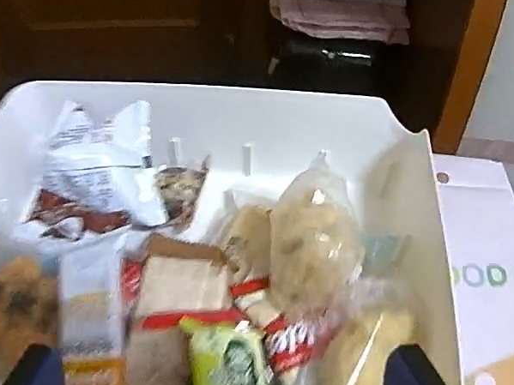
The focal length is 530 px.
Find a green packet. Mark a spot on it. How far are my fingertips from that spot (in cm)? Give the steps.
Where the fingertips would meet: at (227, 356), depth: about 12.9 cm
Green packet: at (228, 365), depth: about 27.7 cm
Ahead = object depth - fingertip depth = 27.7 - 12.9 = 14.8 cm
Right of the fingertips: about 0.2 cm
Down from the fingertips: about 4.7 cm
Straight-line distance = sqrt(ahead^2 + right^2 + down^2) = sqrt(14.8^2 + 0.2^2 + 4.7^2) = 15.5 cm
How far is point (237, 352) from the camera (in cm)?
28.3
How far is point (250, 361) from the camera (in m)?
0.282
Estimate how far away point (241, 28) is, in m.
1.471
